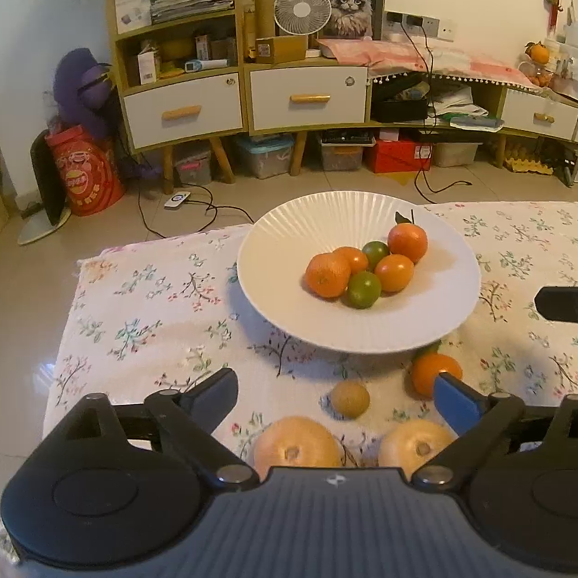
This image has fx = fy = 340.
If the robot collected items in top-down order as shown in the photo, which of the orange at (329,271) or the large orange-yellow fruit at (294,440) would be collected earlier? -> the orange
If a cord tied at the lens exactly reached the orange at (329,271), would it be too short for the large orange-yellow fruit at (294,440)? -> no
